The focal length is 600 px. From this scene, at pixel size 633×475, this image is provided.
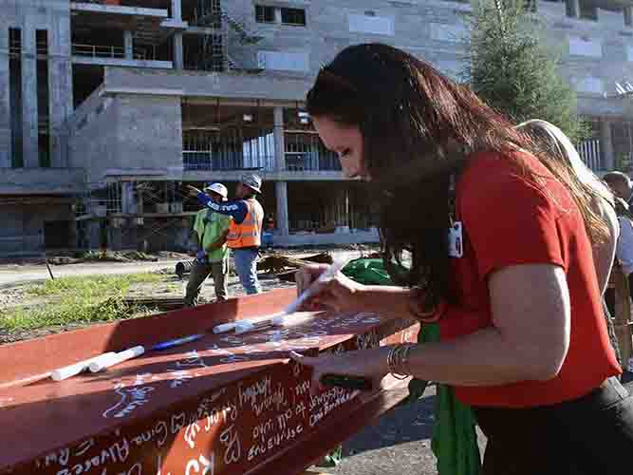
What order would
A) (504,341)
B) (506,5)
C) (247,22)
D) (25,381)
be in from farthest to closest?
(247,22) → (506,5) → (25,381) → (504,341)

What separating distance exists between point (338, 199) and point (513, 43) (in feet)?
48.9

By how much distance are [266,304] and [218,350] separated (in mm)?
1194

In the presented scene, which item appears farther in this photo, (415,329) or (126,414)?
(415,329)

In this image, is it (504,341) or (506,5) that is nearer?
(504,341)

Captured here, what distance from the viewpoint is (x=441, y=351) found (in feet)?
4.04

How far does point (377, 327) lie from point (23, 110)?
4025 centimetres

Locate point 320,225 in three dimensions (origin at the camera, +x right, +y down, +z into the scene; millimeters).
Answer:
(245, -791, 39710)

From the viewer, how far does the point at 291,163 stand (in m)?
36.8

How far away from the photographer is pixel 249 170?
30524 millimetres

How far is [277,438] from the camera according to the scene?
2370 millimetres

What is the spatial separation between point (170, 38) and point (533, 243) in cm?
4658

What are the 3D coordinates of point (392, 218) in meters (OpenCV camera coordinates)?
(0.17, -0.04, 1.33)

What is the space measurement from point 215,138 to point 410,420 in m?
33.3

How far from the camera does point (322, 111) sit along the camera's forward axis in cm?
139

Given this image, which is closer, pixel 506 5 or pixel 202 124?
pixel 506 5

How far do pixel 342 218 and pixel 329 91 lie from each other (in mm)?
35805

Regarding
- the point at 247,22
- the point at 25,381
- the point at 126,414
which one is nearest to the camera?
the point at 126,414

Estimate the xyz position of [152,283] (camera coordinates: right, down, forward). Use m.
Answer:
(-3.90, 1.09, 14.07)

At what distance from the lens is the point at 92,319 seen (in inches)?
325

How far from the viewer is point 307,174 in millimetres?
32218

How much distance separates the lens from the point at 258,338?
9.47 feet

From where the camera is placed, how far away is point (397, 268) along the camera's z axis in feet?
5.03
